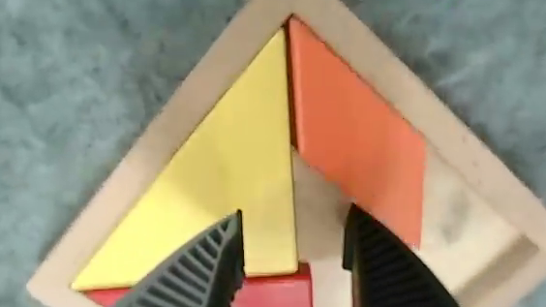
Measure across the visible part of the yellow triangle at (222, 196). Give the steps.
Real size ≈ 4.4 cm
Edge pixels: (173, 157), (295, 255)
Size in pixels = sqrt((295 - 173)^2 + (255 - 157)^2) = 156 px
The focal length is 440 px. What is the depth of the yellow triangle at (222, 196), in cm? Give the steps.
Depth = focal length * real size / size in pixels = 440 * 4.4 / 156 = 12.4 cm
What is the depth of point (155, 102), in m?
0.118
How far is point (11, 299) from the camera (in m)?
0.143
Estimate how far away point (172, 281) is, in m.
0.095
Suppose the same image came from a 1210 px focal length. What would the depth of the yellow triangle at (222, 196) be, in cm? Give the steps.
Depth = focal length * real size / size in pixels = 1210 * 4.4 / 156 = 34.1 cm
